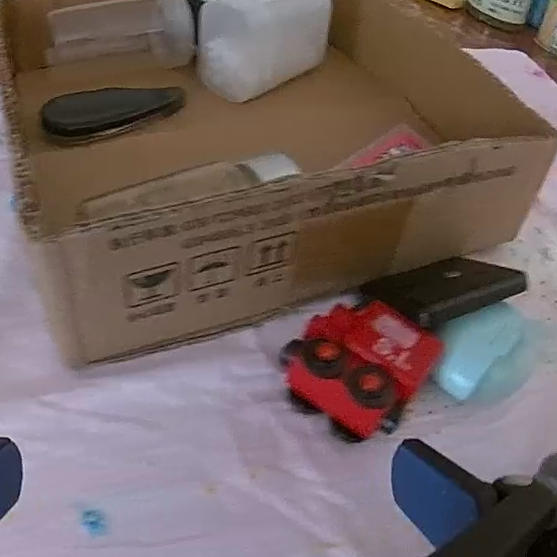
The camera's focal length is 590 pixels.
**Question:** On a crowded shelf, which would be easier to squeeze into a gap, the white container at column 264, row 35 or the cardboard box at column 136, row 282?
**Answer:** the white container

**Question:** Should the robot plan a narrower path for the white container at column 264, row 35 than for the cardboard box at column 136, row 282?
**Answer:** yes

